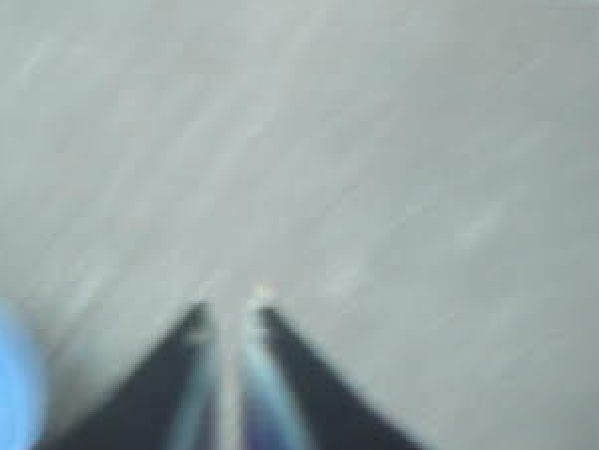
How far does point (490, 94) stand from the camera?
61.4 cm

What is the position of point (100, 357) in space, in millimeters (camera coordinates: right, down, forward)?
(-102, 68, 462)

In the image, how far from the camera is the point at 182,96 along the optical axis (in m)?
0.603

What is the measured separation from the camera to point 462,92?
0.613 m

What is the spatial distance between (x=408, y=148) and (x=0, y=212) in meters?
0.256

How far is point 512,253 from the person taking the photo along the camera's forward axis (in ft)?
1.703

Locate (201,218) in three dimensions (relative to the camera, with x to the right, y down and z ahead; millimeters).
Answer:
(-58, -4, 529)

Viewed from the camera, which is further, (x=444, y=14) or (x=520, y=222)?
(x=444, y=14)

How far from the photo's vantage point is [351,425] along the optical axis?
95mm

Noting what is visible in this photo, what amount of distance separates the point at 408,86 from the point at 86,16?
0.812 ft

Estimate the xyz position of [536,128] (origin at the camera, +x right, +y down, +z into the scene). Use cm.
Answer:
(15.3, -6.3, 59.2)

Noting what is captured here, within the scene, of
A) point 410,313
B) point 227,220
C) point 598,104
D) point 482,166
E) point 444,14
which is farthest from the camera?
point 444,14

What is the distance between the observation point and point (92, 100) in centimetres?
59.6

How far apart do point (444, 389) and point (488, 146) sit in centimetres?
18.4

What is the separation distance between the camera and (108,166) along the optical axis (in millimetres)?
555

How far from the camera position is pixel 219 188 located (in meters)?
0.546

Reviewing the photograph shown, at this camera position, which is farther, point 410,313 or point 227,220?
point 227,220

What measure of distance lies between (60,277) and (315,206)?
0.506 feet

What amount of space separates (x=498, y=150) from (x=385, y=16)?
0.506ft

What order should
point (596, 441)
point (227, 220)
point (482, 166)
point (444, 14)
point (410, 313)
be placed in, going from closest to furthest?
point (596, 441) → point (410, 313) → point (227, 220) → point (482, 166) → point (444, 14)

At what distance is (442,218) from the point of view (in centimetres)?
53.5

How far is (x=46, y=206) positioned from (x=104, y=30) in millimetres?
178

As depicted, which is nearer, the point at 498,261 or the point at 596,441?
the point at 596,441
